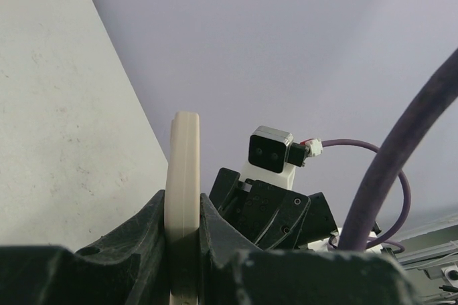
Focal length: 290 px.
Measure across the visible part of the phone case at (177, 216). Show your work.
Physical size ≈ 1.2 cm
Opposite edges: (164, 216), (199, 216)
Size in pixels = 199 - 164 = 35 px
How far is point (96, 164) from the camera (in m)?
0.509
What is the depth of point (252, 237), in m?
0.274
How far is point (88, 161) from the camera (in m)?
0.494
